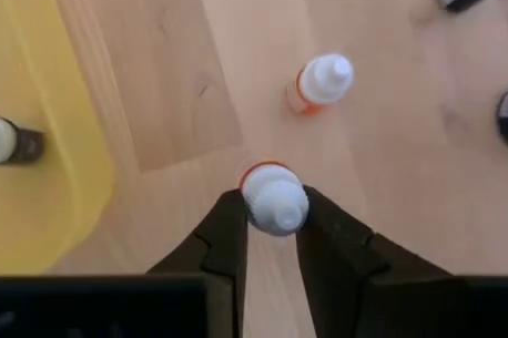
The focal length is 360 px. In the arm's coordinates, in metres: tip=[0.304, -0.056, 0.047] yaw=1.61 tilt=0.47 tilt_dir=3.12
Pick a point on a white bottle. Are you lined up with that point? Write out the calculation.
White bottle: at (272, 187)
Going straight down, the gripper lands at: (270, 201)
Gap right in the image ≈ -0.002 m
Gap up in the image ≈ 0.004 m
Image right, in the arm's axes = (cos(yaw), sin(yaw)) = (cos(1.61), sin(1.61)) = (-0.039, 0.999)
Image up, in the arm's axes = (-sin(yaw), cos(yaw)) = (-0.999, -0.039)
Move = gap right × image right + gap up × image up = -0.002 × (-0.039, 0.999) + 0.004 × (-0.999, -0.039) = (-0.004, -0.002) m
Target = tip + move = (0.304, -0.056) + (-0.004, -0.002) = (0.300, -0.058) m
Length of the move = √((-0.004)² + (-0.002)²) = 0.004 m
Lined up (within 0.02 m)? 0.004 < 0.02, so yes
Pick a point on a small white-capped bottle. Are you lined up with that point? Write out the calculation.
Small white-capped bottle: at (324, 81)
Going straight down, the gripper lands at: (270, 201)
Gap right in the image ≈ 0.020 m
Gap up in the image ≈ 0.039 m
Image right, in the arm's axes = (cos(yaw), sin(yaw)) = (cos(1.61), sin(1.61)) = (-0.039, 0.999)
Image up, in the arm's axes = (-sin(yaw), cos(yaw)) = (-0.999, -0.039)
Move = gap right × image right + gap up × image up = 0.020 × (-0.039, 0.999) + 0.039 × (-0.999, -0.039) = (-0.040, 0.018) m
Target = tip + move = (0.304, -0.056) + (-0.040, 0.018) = (0.264, -0.038) m
Length of the move = √((-0.040)² + 0.018²) = 0.044 m
Lined up (within 0.02 m)? 0.044 ≥ 0.02, so no
